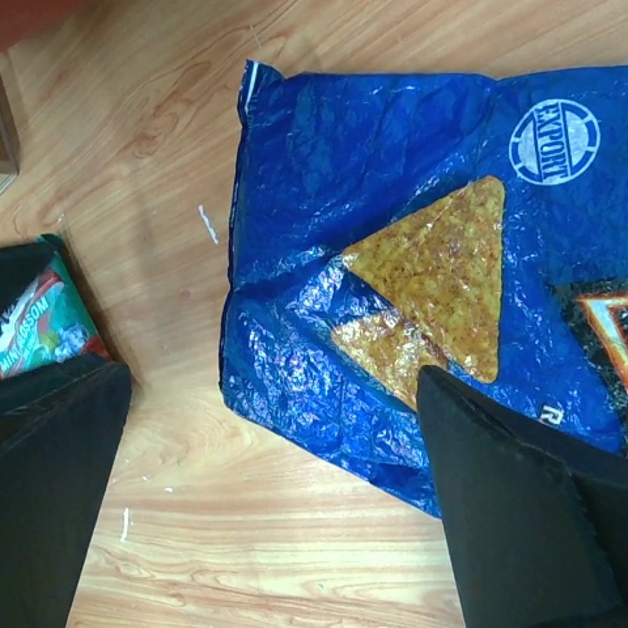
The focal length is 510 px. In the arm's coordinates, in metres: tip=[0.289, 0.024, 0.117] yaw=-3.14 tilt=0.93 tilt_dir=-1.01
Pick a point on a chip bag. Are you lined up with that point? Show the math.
Chip bag: at (376, 196)
Spot straight below the gripper: (385, 339)
Offset right in the image ≈ -0.004 m
Offset up in the image ≈ 0.059 m
Image right, in the arm's axes = (cos(yaw), sin(yaw)) = (cos(-3.14), sin(-3.14)) = (-1.000, -0.002)
Image up, in the arm's axes = (-sin(yaw), cos(yaw)) = (0.002, -1.000)
Move = offset right × image right + offset up × image up = -0.004 × (-1.000, -0.002) + 0.059 × (0.002, -1.000) = (0.004, -0.059) m
New position = tip + move = (0.289, 0.024) + (0.004, -0.059) = (0.293, -0.035) m
Distance to move = √(0.004² + (-0.059)²) = 0.059 m
Lined up (within 0.02 m)? 0.059 ≥ 0.02, so no
